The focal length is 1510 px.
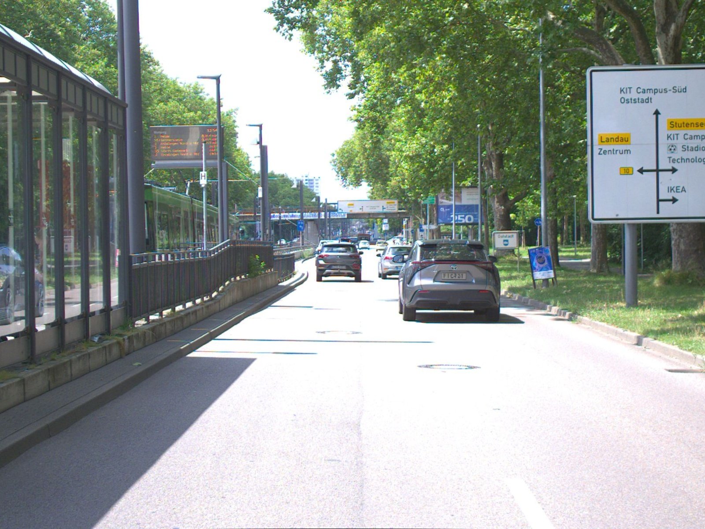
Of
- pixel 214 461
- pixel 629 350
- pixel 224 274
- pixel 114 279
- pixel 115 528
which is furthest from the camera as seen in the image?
pixel 224 274

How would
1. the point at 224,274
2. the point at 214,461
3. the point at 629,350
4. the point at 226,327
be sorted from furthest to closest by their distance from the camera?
1. the point at 224,274
2. the point at 226,327
3. the point at 629,350
4. the point at 214,461

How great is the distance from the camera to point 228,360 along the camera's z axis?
1890cm

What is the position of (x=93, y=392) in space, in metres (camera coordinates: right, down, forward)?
(-2.35, 1.15, 13.64)

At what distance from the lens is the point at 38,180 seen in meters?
13.6

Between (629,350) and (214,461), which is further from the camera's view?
(629,350)

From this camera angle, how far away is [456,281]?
28.0 metres

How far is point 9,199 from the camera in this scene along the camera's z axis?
12253 mm

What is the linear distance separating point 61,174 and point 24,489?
26.6 ft

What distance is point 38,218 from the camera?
1360 cm

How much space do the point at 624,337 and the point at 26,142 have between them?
1383cm

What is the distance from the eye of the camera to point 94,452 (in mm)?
10480

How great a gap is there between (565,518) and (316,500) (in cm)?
147

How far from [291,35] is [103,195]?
77.7 feet

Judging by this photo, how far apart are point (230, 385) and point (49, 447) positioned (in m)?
5.23

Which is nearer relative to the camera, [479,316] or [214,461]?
[214,461]

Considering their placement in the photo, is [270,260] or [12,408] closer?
[12,408]

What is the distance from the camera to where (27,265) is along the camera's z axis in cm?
1316

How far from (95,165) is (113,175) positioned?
127 centimetres

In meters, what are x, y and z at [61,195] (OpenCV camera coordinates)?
(-3.23, -0.76, 16.70)

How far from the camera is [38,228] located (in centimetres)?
1352

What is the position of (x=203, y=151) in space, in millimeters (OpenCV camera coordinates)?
(-3442, -2595, 34803)

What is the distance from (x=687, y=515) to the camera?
28.3 ft
